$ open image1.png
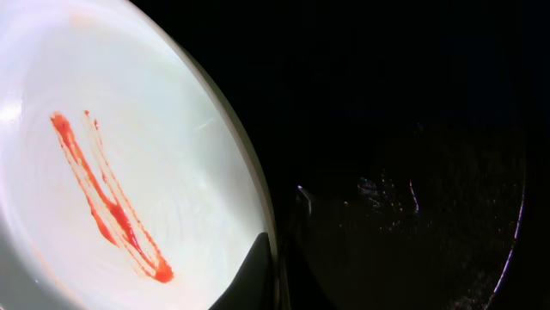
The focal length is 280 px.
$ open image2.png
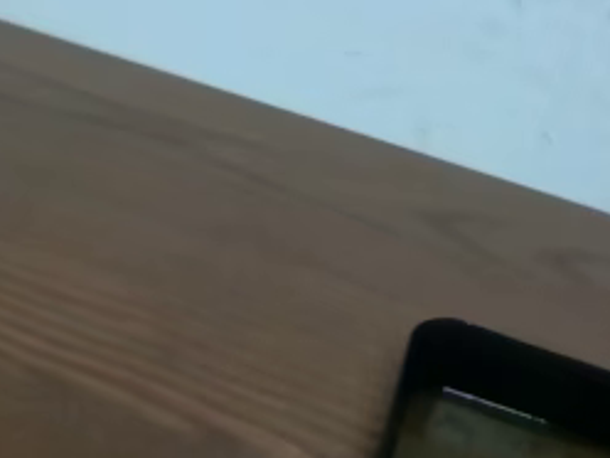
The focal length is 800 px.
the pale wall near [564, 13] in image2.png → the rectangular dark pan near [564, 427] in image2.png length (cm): 29.7
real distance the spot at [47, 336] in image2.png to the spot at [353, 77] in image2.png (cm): 32.0
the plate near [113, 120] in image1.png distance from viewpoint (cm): 11.7
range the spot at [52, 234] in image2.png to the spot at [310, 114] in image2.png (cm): 25.3
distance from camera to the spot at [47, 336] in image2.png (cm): 35.3
